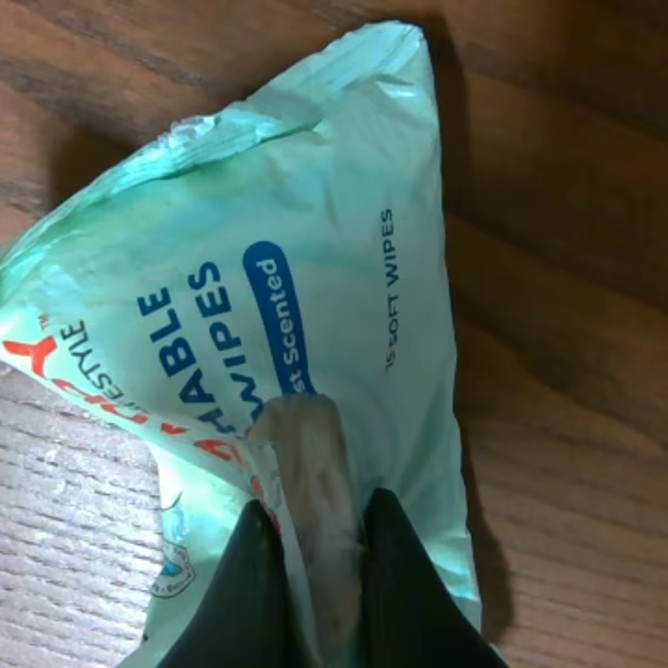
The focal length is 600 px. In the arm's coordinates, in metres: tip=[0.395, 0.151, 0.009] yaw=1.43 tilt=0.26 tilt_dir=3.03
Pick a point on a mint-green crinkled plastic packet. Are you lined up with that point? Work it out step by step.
Mint-green crinkled plastic packet: at (227, 284)
Going straight down, the gripper lands at: (305, 552)
Gap right in the image: about -0.012 m
Gap up in the image: about 0.042 m
Image right, in the arm's axes = (cos(yaw), sin(yaw)) = (cos(1.43), sin(1.43)) = (0.140, 0.990)
Image up, in the arm's axes = (-sin(yaw), cos(yaw)) = (-0.990, 0.140)
Move = gap right * image right + gap up * image up = -0.012 * (0.140, 0.990) + 0.042 * (-0.990, 0.140) = (-0.043, -0.006) m
Target = tip + move = (0.395, 0.151) + (-0.043, -0.006) = (0.352, 0.145) m
Distance to move = sqrt((-0.043)^2 + (-0.006)^2) = 0.043 m
Lined up (within 0.02 m)? 0.043 >= 0.02, so no
